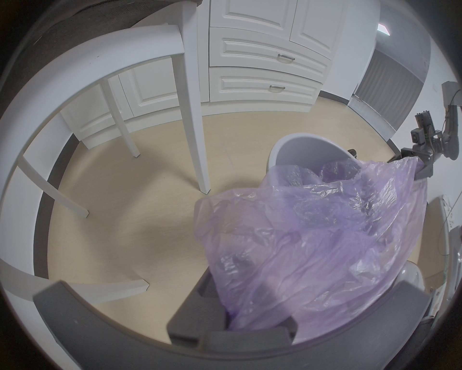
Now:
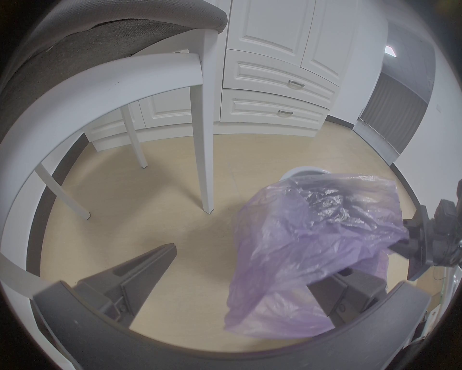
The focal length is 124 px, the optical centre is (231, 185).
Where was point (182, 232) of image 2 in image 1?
[181, 215]
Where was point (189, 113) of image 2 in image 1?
[176, 95]
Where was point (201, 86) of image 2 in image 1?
[183, 55]
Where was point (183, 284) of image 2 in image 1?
[187, 268]
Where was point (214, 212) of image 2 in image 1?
[211, 192]
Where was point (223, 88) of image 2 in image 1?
[210, 66]
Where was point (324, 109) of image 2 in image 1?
[317, 83]
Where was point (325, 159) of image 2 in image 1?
[321, 133]
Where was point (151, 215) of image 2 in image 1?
[148, 202]
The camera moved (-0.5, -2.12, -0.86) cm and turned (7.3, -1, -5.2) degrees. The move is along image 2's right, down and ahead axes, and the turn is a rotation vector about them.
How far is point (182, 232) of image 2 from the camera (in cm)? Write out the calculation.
Match in image 1: (181, 215)
Lens distortion: small
Corrected for the turn = (181, 215) rotated by (-7.3, 1, 5.2) degrees = (178, 227)
Shift in y = 227 − 232 = -5 px, too small to triangulate
Depth by eye ≈ 34.6 cm
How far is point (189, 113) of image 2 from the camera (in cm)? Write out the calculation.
Match in image 1: (176, 95)
Lens distortion: too large to triangulate
Depth by eye ≈ 56.3 cm
